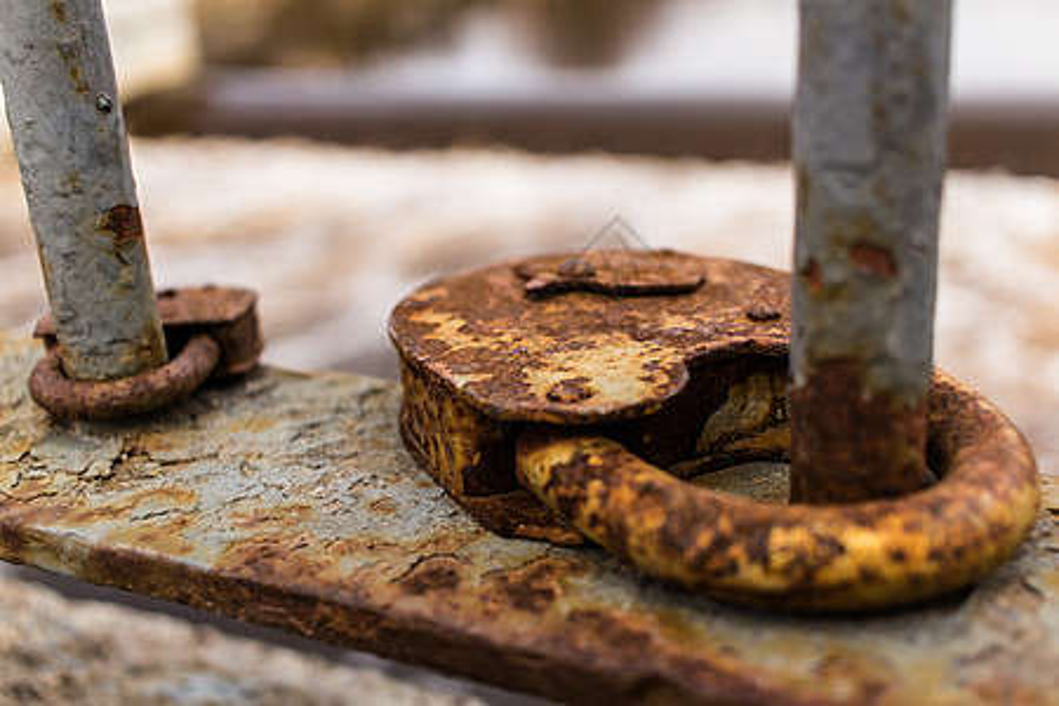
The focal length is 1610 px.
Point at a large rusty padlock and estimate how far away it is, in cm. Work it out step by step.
Position in the image: (669, 413)
Opposite edges: (391, 332), (1017, 544)
Size in pixels = √((1017 - 391)² + (544 - 332)²) = 661 px
Real size ≈ 9.3 cm
Depth = focal length × real size / size in pixels = 1610 × 9.3 / 661 = 22.7 cm
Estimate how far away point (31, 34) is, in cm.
24.5
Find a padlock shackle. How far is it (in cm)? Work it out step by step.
Position in the image: (806, 533)
Opposite edges: (551, 509), (1036, 514)
Size in pixels = √((1036 - 551)² + (514 - 509)²) = 485 px
Real size ≈ 6.0 cm
Depth = focal length × real size / size in pixels = 1610 × 6.0 / 485 = 19.9 cm
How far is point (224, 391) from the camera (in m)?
0.288
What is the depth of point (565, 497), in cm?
21.1
